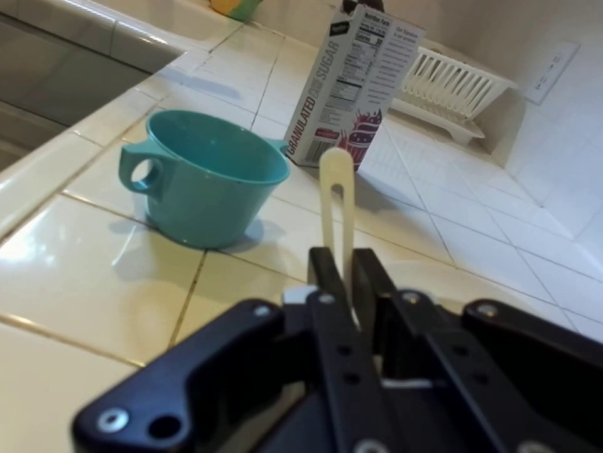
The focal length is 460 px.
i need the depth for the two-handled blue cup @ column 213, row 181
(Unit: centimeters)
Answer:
26
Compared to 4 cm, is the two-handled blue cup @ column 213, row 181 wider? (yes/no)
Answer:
Yes
